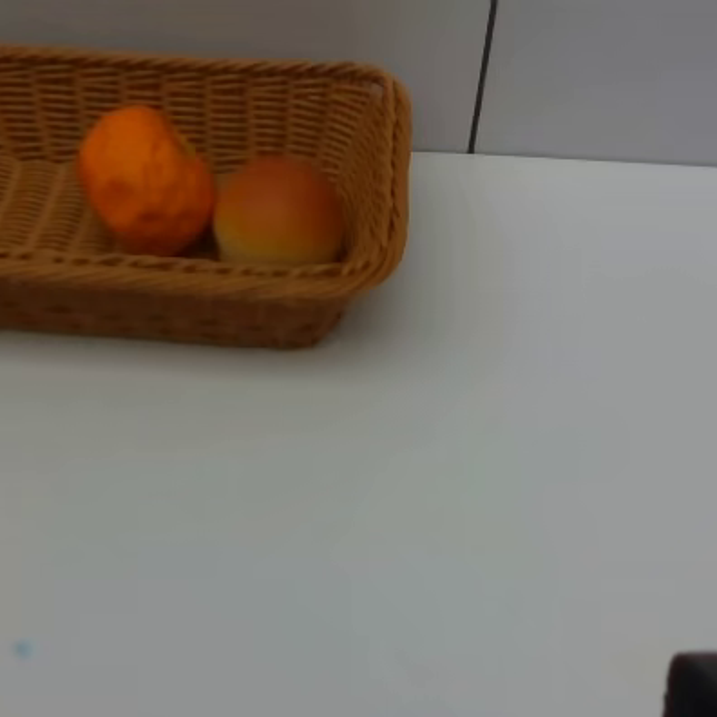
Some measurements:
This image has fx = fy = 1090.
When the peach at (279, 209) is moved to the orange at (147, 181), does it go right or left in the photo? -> left
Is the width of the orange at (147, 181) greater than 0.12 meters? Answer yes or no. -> no
